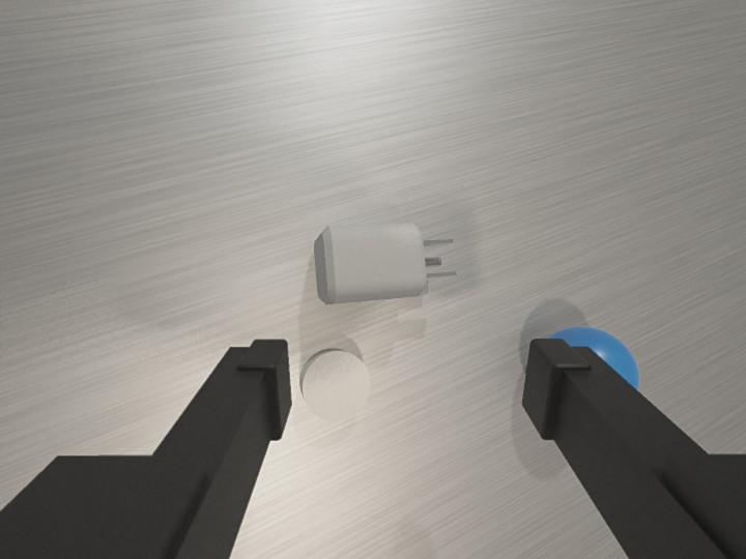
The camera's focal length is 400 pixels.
To aim at the point at 161,150, where should the TCP go, across and up or down (cm)?
Left 9.0 cm, then up 5.8 cm
Tell me whether the cap located at 335,384 sits left of the fingers.
Yep
If the jaws kept going straight ahead, would they pass within 1 cm of the charger located at 373,262?
Nope
Determine the axial distance between the fingertips and the point at 161,150. In cm, please.
6.3 cm
Tell the distance of the fingers tips to the point at 362,334. In cm, please.
5.9 cm
